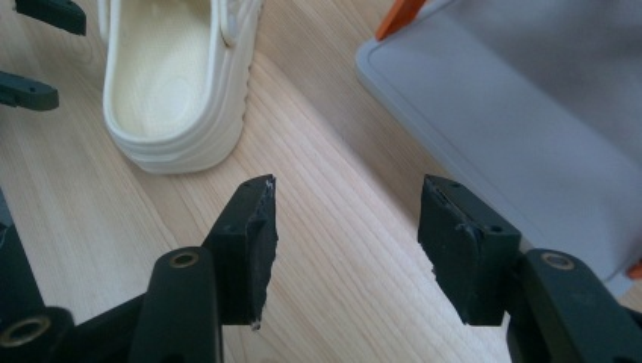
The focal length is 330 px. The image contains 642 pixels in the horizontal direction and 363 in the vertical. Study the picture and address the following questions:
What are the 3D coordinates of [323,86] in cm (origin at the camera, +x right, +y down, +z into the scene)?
(0.2, -7.7, 26.8)

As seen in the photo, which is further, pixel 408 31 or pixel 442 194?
pixel 408 31

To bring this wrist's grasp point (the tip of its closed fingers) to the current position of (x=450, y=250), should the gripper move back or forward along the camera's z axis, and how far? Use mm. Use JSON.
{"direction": "back", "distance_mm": 31}

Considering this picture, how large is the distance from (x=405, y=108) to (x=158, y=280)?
0.223 meters

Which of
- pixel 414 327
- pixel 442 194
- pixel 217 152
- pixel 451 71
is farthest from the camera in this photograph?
pixel 451 71

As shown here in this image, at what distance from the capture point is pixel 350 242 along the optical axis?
221 mm

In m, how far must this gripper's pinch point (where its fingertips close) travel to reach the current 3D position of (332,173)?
0.129

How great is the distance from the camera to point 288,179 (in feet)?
0.787

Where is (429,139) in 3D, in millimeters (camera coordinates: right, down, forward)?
(79, -30, 240)

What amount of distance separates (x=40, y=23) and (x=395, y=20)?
327 millimetres

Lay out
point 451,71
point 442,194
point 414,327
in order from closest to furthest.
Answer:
point 442,194
point 414,327
point 451,71

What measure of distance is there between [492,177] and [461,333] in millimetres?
105

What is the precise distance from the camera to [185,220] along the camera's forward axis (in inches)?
9.13

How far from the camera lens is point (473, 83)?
25.5cm

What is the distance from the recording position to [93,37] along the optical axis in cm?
29.9

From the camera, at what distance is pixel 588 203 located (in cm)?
21.5

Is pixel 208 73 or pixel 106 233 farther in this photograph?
pixel 106 233

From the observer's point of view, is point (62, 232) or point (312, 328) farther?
point (62, 232)

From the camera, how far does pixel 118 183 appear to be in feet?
0.801

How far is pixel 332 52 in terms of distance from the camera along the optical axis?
0.924 feet

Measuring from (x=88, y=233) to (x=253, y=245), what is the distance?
0.215 m

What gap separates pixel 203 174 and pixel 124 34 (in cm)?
11.0

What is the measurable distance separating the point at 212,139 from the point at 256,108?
58mm

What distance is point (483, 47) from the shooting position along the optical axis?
267 mm

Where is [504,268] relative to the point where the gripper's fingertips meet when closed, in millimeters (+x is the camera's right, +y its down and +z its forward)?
(31, 12, -42)

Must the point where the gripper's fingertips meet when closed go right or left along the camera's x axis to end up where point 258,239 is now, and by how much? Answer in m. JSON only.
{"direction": "left", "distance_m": 0.024}

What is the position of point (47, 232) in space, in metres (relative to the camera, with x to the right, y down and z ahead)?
(-0.194, 0.036, 0.232)
